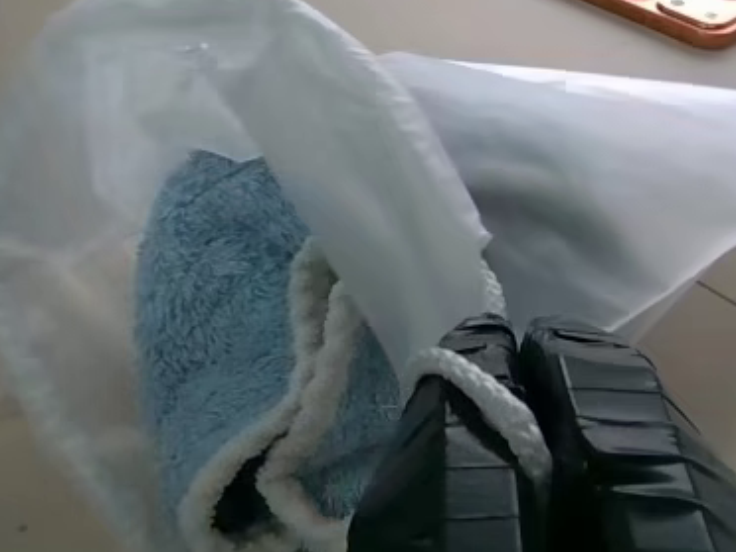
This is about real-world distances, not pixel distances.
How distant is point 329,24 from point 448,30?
0.825ft

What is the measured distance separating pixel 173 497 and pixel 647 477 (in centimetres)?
11.8

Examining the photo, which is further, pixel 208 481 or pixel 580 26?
pixel 580 26

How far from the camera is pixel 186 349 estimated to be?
0.547ft

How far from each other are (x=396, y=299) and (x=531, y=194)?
0.312 feet

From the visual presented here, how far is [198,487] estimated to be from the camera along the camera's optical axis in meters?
0.149

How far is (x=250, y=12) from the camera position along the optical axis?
0.163 metres

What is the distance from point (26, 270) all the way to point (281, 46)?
9.0 centimetres

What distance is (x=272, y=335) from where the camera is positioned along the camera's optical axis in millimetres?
157

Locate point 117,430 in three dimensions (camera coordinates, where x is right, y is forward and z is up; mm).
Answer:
(-62, 199, -38)

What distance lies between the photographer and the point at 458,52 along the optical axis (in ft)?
1.217

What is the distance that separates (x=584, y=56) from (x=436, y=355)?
0.323 meters

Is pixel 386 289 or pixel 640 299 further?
pixel 640 299

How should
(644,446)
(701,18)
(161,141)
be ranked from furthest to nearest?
1. (701,18)
2. (161,141)
3. (644,446)

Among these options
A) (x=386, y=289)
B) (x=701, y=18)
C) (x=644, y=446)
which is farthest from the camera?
(x=701, y=18)

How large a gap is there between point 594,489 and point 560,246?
0.510ft

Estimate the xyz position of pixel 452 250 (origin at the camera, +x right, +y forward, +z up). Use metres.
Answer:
(0.014, 0.126, 0.004)

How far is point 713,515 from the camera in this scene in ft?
0.192

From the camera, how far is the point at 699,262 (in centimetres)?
20.5

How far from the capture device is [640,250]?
208 millimetres

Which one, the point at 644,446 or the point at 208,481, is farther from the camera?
the point at 208,481

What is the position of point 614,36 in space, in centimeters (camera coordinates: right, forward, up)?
(12.2, 37.4, 11.8)

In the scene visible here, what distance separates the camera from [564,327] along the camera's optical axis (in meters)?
0.082
